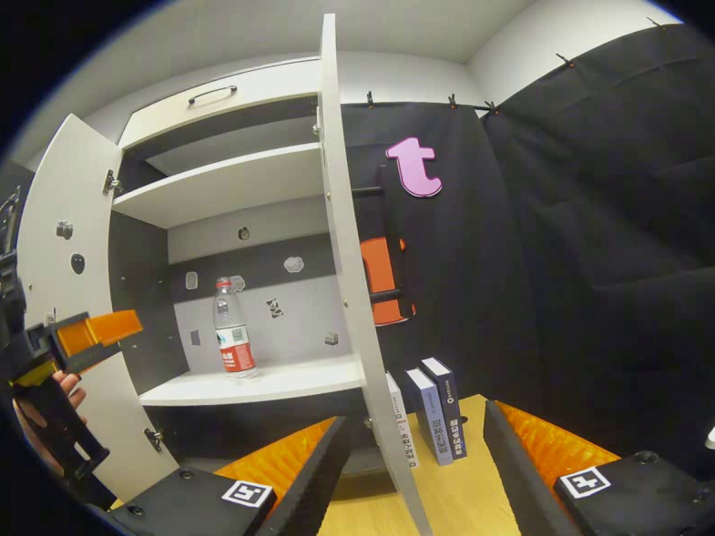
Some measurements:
Euclidean the point at [338, 382]–the point at [289, 483] (cm)	45.7
Euclidean the point at [461, 201]–the point at [568, 100] (cm)	63.1
Euclidean the point at [344, 108]–the point at [473, 126] (cm)	54.6
distance from camera to the point at [473, 126] (cm)	104.5
farther object (the point at [338, 382] | the point at [443, 311])	point at [443, 311]
larger camera distance the point at [289, 483] or the point at [344, 108]	point at [344, 108]
